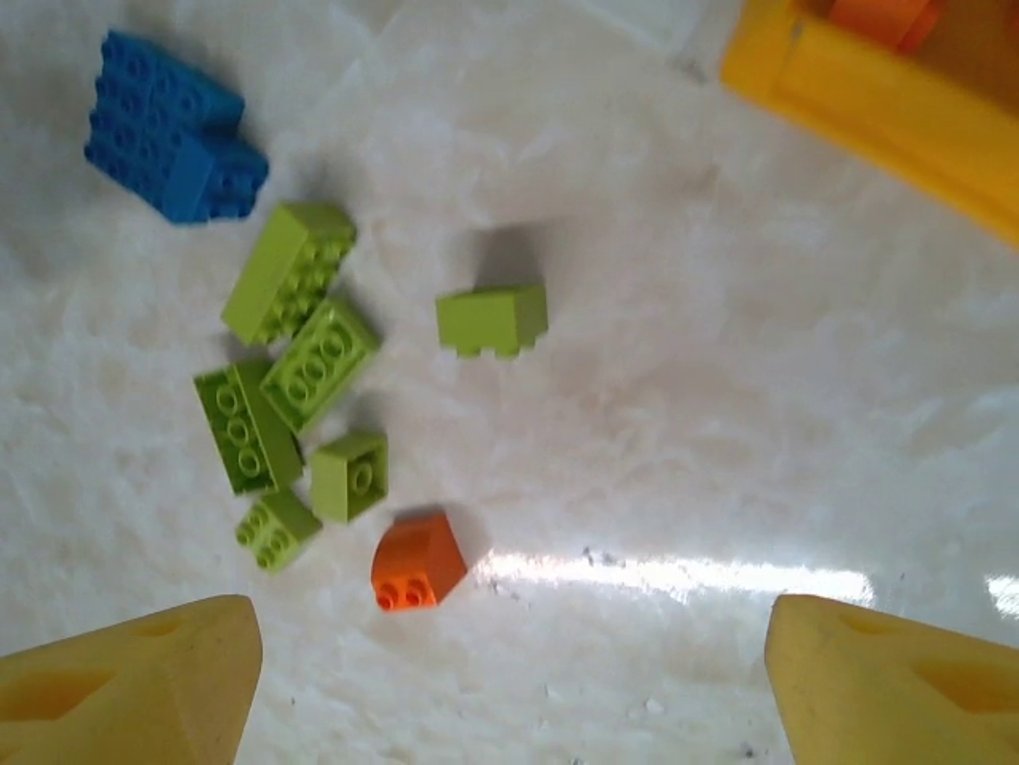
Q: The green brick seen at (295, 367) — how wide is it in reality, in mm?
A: around 32mm
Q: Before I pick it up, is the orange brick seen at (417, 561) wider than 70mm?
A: no
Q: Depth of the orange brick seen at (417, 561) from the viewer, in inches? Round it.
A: around 11in
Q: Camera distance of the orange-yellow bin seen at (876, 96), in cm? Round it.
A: around 15cm
